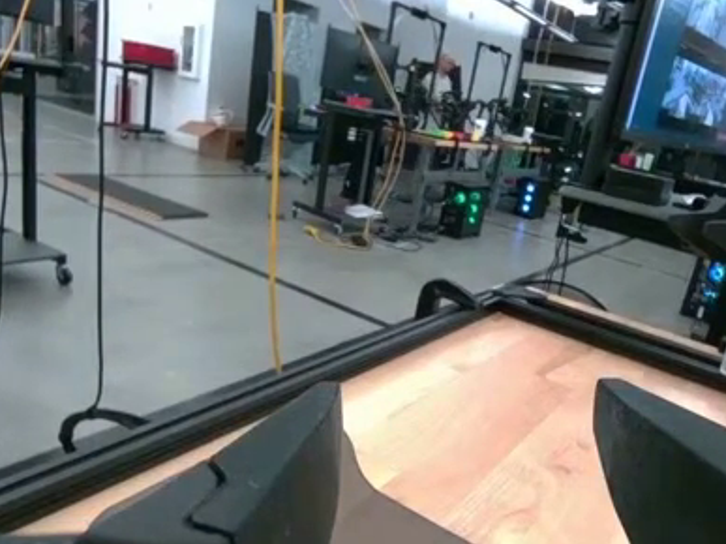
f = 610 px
**Question:** The spot at (252, 205) is how far from the camera? Use feet. Round it. Number only.
**Answer:** 15

**Question:** The spot at (181, 66) is how far from the camera? Use feet. Round it. Number only.
**Answer:** 19

**Question:** The spot at (394, 51) is how far from the camera? Use feet. Round it. Number only.
**Answer:** 16

